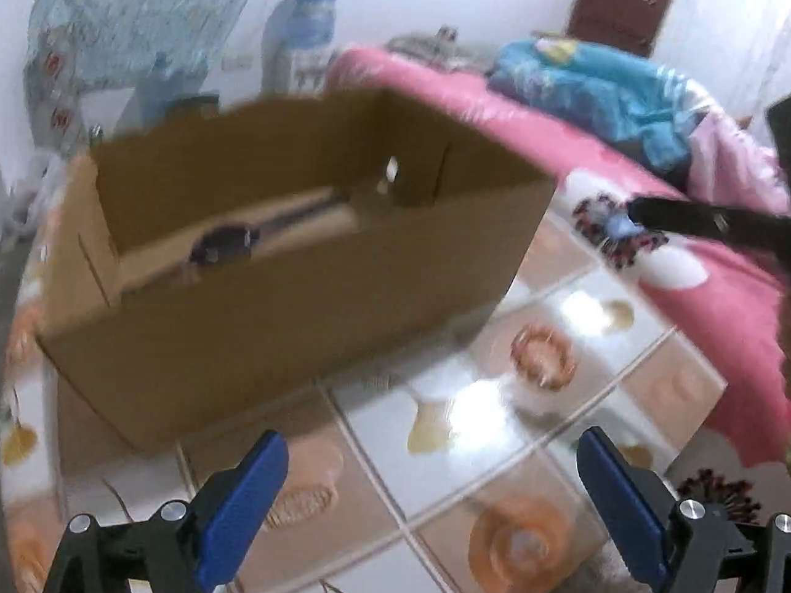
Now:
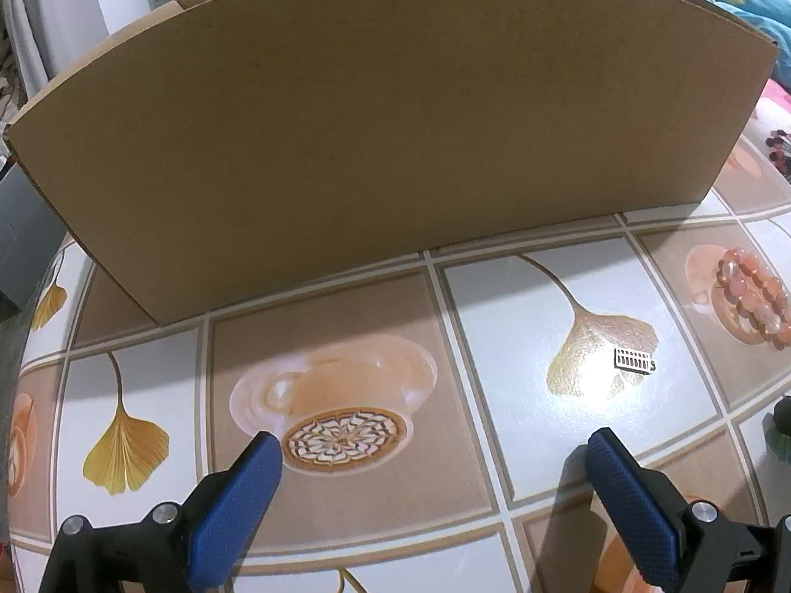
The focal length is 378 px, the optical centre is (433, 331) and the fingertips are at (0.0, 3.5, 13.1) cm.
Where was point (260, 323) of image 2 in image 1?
[220, 443]
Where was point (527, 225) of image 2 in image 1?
[381, 346]
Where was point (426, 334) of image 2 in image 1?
[330, 434]
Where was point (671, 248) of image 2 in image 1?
[482, 338]
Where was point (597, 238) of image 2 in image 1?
[429, 345]
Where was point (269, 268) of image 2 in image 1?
[220, 406]
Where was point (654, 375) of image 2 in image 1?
[476, 429]
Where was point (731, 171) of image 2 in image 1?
[535, 256]
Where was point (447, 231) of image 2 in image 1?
[329, 366]
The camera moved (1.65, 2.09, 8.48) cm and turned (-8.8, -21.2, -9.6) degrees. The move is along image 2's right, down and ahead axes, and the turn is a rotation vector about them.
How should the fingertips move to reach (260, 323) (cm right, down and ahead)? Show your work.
In image 1: (220, 443)
Lens distortion: too large to triangulate
Depth by eye ≈ 13.8 cm
Right of the camera ≈ -6.8 cm
Down from the camera ≈ -0.3 cm
Offset = (right, down, depth) - fingertips = (-6.8, -0.3, 13.8) - (0.0, 3.5, 13.1) = (-6.8, -3.8, 0.7) cm
If I closed now, would that point be between the fingertips? no
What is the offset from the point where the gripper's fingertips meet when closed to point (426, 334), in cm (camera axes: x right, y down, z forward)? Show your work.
In image 1: (330, 434)
Lens distortion: too large to triangulate
Depth by eye ≈ 13.6 cm
Right of the camera = (x - centre x) × depth / focal length = (426 - 433) × 13.6 / 378 = -0.3 cm
Down from the camera = (y - centre y) × depth / focal length = (334 - 331) × 13.6 / 378 = 0.1 cm
Offset = (right, down, depth) - fingertips = (-0.3, 0.1, 13.6) - (0.0, 3.5, 13.1) = (-0.3, -3.4, 0.5) cm
If I closed now, would that point be between the fingertips? no
